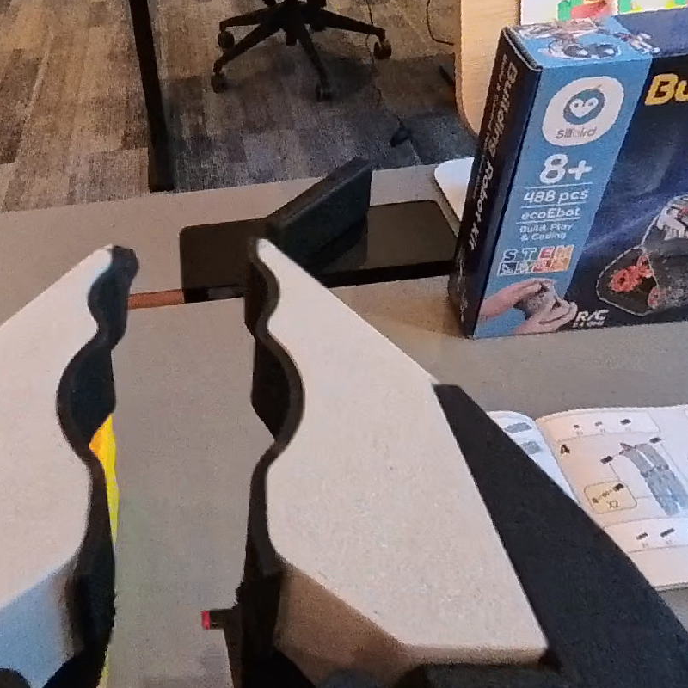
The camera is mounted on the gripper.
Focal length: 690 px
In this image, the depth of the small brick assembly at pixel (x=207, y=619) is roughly 380mm.
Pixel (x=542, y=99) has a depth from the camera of 430mm.
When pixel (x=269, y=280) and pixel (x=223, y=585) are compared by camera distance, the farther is pixel (x=223, y=585).
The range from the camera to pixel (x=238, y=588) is 414mm.
